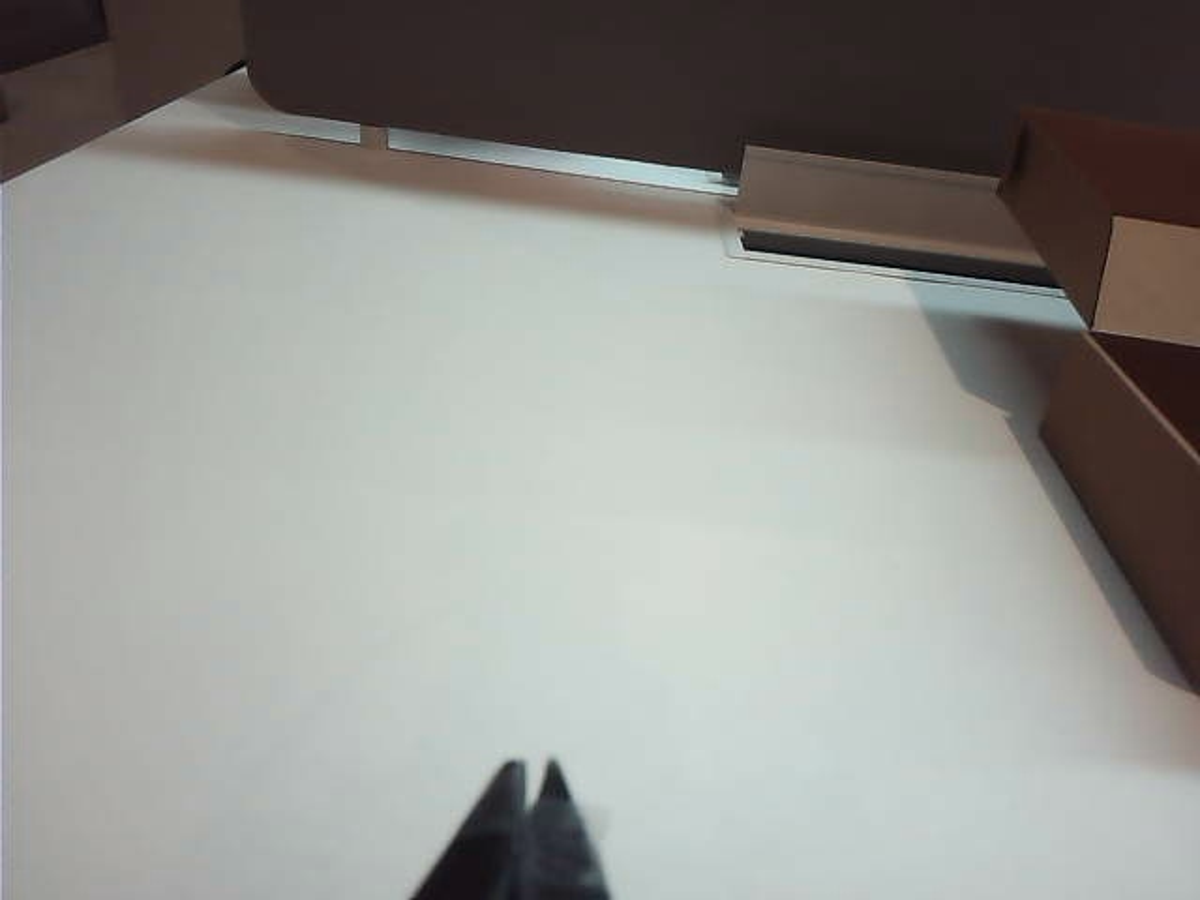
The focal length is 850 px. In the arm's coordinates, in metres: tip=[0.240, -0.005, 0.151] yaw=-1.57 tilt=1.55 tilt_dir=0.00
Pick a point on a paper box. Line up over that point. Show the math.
Paper box: at (1124, 357)
Going straight down, the gripper lands: below the picture
Offset right in the picture ≈ 0.275 m
Offset up in the picture ≈ 0.344 m
Picture right, in the arm's axes = (cos(yaw), sin(yaw)) = (cos(-1.57), sin(-1.57)) = (0.001, -1.000)
Picture up, in the arm's axes = (-sin(yaw), cos(yaw)) = (1.000, 0.001)
Move = offset right * picture right + offset up * picture up = 0.275 * (0.001, -1.000) + 0.344 * (1.000, 0.001) = (0.344, -0.275) m
New position = tip + move = (0.240, -0.005) + (0.344, -0.275) = (0.584, -0.280) m
Length of the move = sqrt(0.344^2 + (-0.275)^2) = 0.440 m
Lined up already (within 0.02 m)? 0.440 >= 0.02, so no
